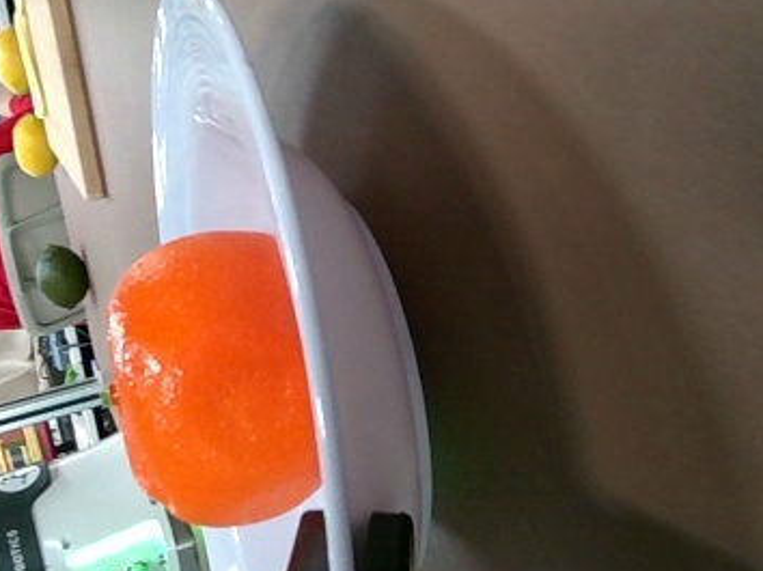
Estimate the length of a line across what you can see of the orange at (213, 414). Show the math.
Real size ≈ 6.7 cm
Endpoints: (185, 238), (231, 525)
Size in the image = √((231 - 185)² + (525 - 238)²) = 291 px
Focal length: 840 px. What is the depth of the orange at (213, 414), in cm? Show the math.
Depth = focal length · real size / size in the image = 840 · 6.7 / 291 = 19.3 cm
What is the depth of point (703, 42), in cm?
10.8
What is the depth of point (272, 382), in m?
0.178
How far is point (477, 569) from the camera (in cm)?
20.3
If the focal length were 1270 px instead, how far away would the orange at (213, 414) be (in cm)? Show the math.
Depth = focal length · real size / size in the image = 1270 · 6.7 / 291 = 29.2 cm
